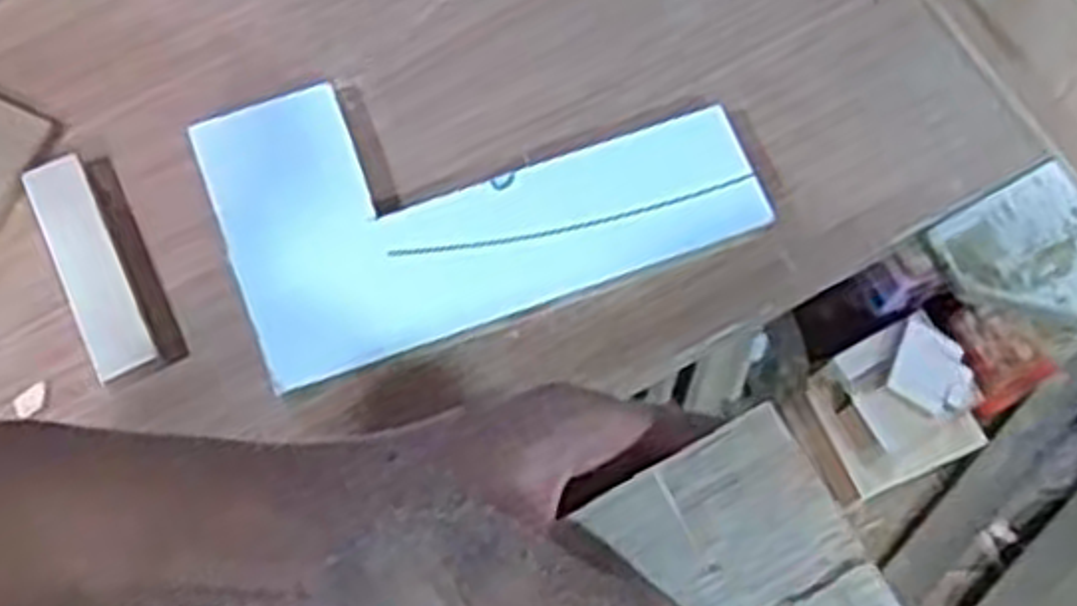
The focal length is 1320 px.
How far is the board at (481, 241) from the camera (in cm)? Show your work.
Edge pixels: (229, 267), (718, 104)
True size ≈ 29.5 cm
Apparent size = √((718 − 229)² + (267 − 104)²) = 515 px
Distance from the camera = focal length × true size / apparent size = 1320 × 29.5 / 515 = 75.6 cm
